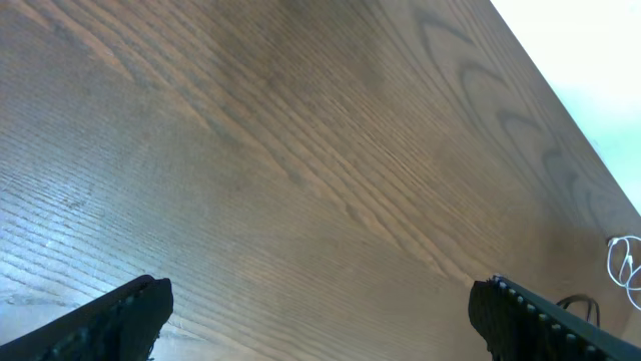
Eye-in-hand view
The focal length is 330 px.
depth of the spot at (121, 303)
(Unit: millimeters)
About 78mm.
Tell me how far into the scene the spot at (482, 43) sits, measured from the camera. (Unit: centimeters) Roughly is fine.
44cm from the camera.
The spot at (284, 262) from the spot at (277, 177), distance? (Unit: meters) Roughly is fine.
~0.09m
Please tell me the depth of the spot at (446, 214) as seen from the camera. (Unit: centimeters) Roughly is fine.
Approximately 45cm.
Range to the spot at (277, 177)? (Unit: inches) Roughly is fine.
13in, roughly.
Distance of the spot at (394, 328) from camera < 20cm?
no
